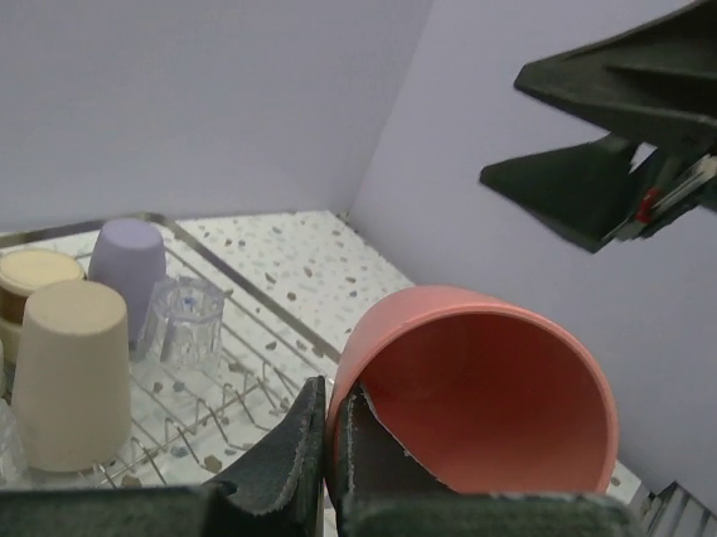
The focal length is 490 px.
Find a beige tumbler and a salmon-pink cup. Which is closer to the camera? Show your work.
Beige tumbler: at (72, 377), depth ≈ 32.9 cm
Salmon-pink cup: at (483, 387), depth ≈ 18.3 cm
Comparison: 18.3 < 32.9
Closer: salmon-pink cup
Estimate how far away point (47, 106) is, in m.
0.542
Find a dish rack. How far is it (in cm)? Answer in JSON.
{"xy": [195, 422], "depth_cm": 48.1}
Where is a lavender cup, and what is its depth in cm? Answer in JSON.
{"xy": [127, 261], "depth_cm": 44.4}
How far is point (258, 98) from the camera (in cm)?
71.5
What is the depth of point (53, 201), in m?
0.612
